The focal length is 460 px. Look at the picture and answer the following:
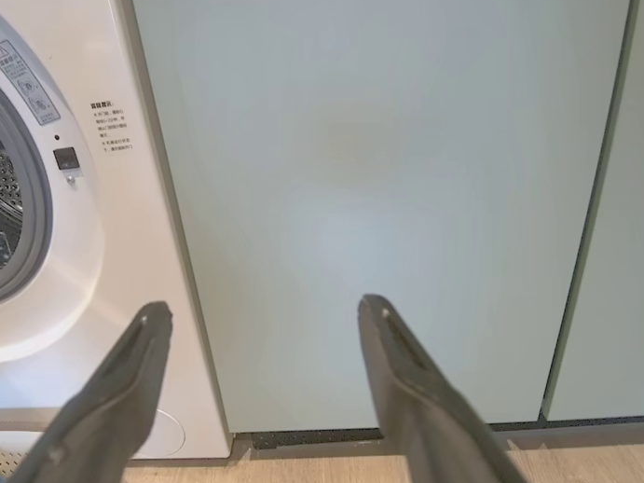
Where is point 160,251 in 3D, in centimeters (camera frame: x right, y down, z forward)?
(-17.6, 1.1, 48.1)

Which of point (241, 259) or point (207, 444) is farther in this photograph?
point (207, 444)

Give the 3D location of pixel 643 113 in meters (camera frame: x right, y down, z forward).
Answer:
(0.291, -0.117, 0.447)

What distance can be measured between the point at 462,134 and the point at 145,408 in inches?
16.48

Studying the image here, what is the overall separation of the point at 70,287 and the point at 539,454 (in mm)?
684

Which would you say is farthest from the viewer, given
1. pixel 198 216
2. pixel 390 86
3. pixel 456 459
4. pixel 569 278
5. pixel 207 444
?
pixel 207 444

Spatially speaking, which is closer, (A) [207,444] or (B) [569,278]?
(B) [569,278]

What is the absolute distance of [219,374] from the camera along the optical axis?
56.9 centimetres

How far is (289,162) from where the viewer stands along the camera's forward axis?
0.45 metres

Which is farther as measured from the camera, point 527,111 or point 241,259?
point 241,259

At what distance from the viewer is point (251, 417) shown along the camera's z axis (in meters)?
0.61

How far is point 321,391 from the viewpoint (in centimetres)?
59.0

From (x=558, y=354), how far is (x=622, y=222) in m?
0.18

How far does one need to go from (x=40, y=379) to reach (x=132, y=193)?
0.32m

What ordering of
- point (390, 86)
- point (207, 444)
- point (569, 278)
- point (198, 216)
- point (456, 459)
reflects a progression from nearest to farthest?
point (456, 459), point (390, 86), point (198, 216), point (569, 278), point (207, 444)

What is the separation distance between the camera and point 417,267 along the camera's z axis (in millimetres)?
509

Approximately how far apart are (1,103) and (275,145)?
27.6 centimetres

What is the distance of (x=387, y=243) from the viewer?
494mm

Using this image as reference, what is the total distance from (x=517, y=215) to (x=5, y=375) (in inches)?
25.97

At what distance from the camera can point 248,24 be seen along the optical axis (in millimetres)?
388

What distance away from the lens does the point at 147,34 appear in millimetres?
385

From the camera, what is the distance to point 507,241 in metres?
0.50

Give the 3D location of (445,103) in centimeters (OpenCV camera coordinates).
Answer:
(11.0, -12.5, 43.1)
